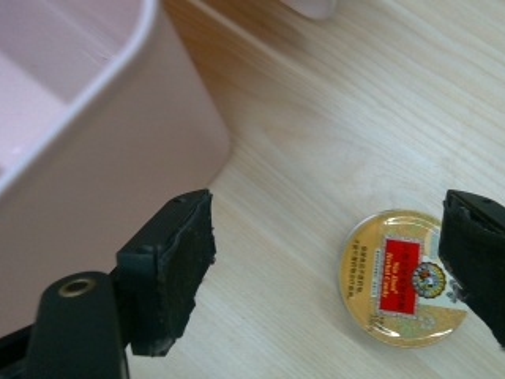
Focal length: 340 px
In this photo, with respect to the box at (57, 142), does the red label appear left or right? right
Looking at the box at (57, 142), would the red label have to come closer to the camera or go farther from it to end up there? closer
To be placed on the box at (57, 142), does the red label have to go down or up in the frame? up
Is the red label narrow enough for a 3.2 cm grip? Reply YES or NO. YES
